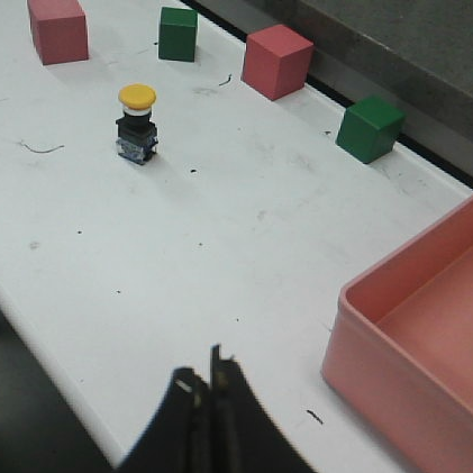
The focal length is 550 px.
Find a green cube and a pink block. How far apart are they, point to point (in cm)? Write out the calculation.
Green cube: pixel (372, 123), depth ≈ 60.0 cm
Pink block: pixel (276, 61), depth ≈ 66.0 cm
Difference in the image plane ≈ 12.9 cm
Depth difference = 66.0 - 60.0 = 6.0 cm
Total distance = √(difference in the image plane² + depth difference²) = √(12.9² + 6.0²) = 14.2 cm
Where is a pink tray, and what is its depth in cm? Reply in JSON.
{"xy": [444, 353], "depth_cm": 46.5}
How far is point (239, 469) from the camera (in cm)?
7.5
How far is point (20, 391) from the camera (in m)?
1.20
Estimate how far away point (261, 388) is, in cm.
43.5
